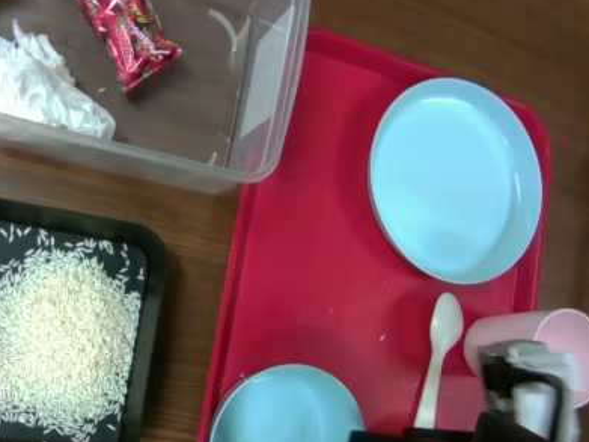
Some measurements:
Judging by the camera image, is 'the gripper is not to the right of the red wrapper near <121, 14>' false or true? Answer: False.
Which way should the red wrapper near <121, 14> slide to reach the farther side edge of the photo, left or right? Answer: Right.
